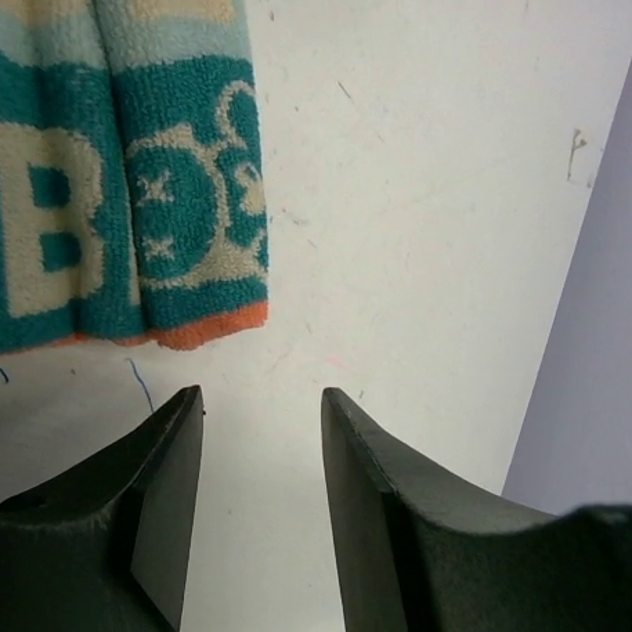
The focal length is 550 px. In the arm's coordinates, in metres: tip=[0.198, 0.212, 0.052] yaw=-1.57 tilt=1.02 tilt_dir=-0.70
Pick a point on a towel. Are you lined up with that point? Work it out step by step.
Towel: pixel (42, 165)
Going straight down, the gripper lands at: (167, 378)
Error right in the picture ~ -0.051 m
Error up in the picture ~ 0.061 m
Picture right, in the arm's axes = (cos(yaw), sin(yaw)) = (cos(-1.57), sin(-1.57)) = (0.001, -1.000)
Picture up, in the arm's axes = (-sin(yaw), cos(yaw)) = (1.000, 0.001)
Move = error right * picture right + error up * picture up = -0.051 * (0.001, -1.000) + 0.061 * (1.000, 0.001) = (0.061, 0.051) m
Target = tip + move = (0.198, 0.212) + (0.061, 0.051) = (0.259, 0.263) m
Length of the move = sqrt(0.061**2 + 0.051**2) = 0.080 m
Lined up (within 0.02 m)? 0.080 >= 0.02, so no
